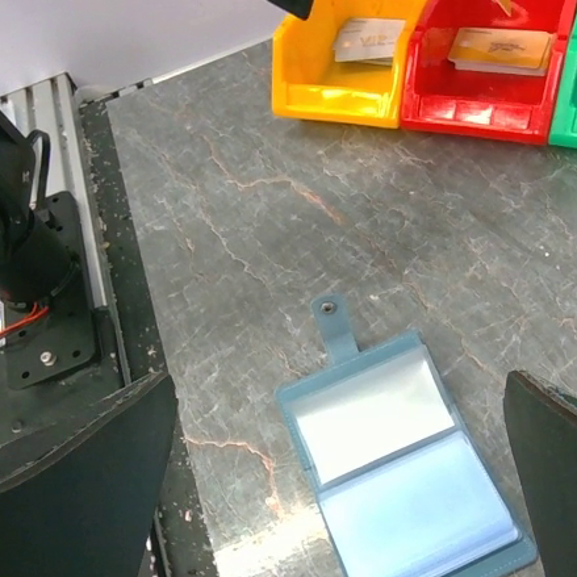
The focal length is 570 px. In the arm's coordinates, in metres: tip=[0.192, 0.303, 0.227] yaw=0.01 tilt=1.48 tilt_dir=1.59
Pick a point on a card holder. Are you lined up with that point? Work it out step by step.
Card holder: at (430, 539)
Spot straight below the gripper: (392, 549)
Offset right in the image ≈ 0.021 m
Offset up in the image ≈ 0.005 m
Image right, in the arm's axes = (cos(yaw), sin(yaw)) = (cos(0.01), sin(0.01)) = (1.000, 0.010)
Image up, in the arm's axes = (-sin(yaw), cos(yaw)) = (-0.010, 1.000)
Move = offset right * image right + offset up * image up = 0.021 * (1.000, 0.010) + 0.005 * (-0.010, 1.000) = (0.021, 0.005) m
New position = tip + move = (0.192, 0.303) + (0.021, 0.005) = (0.213, 0.308) m
Distance to move = sqrt(0.021^2 + 0.005^2) = 0.022 m
Lined up (within 0.02 m)? 0.022 >= 0.02, so no
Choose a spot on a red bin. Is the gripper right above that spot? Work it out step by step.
Red bin: at (456, 101)
Spot straight below the gripper: (392, 549)
Offset right in the image ≈ 0.070 m
Offset up in the image ≈ 0.329 m
Image right, in the arm's axes = (cos(yaw), sin(yaw)) = (cos(0.01), sin(0.01)) = (1.000, 0.010)
Image up, in the arm's axes = (-sin(yaw), cos(yaw)) = (-0.010, 1.000)
Move = offset right * image right + offset up * image up = 0.070 * (1.000, 0.010) + 0.329 * (-0.010, 1.000) = (0.067, 0.330) m
New position = tip + move = (0.192, 0.303) + (0.067, 0.330) = (0.259, 0.633) m
Distance to move = sqrt(0.067^2 + 0.330^2) = 0.337 m
Lined up (within 0.02 m)? 0.337 >= 0.02, so no
